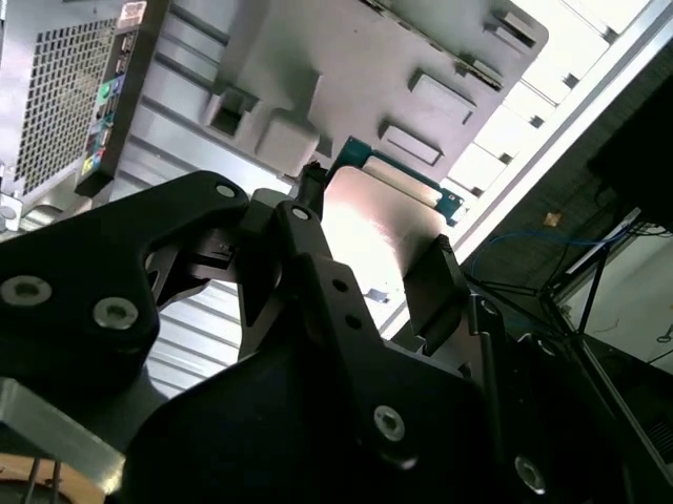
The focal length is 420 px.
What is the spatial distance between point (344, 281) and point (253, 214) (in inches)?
1.50

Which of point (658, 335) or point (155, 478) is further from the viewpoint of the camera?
point (658, 335)

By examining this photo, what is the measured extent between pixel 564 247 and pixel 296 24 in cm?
137.3

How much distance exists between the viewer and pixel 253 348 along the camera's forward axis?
4.03 inches

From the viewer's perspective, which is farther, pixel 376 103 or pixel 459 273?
pixel 376 103

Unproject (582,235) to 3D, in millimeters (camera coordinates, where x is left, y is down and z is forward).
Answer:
(-826, -43, 1381)

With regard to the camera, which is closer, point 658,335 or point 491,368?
point 491,368

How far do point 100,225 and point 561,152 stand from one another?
39.5 centimetres

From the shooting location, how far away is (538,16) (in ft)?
1.034

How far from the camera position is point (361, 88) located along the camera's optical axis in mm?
341

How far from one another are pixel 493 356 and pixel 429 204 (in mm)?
72

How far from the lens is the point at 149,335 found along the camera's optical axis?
6.5 cm

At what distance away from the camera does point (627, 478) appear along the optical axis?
8.0cm

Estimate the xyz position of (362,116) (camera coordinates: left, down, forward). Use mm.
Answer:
(-23, -113, 354)

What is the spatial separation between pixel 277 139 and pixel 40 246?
166mm

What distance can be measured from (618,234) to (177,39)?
1.180 meters

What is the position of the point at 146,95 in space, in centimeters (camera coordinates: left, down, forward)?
(15.9, -13.0, 34.9)

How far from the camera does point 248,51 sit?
12.83 inches

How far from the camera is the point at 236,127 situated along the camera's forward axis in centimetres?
33.5

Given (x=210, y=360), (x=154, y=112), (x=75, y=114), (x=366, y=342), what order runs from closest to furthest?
(x=366, y=342)
(x=75, y=114)
(x=154, y=112)
(x=210, y=360)

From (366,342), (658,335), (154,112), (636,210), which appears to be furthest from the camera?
(658,335)

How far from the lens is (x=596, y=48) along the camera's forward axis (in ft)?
1.077

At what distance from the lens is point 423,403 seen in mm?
80
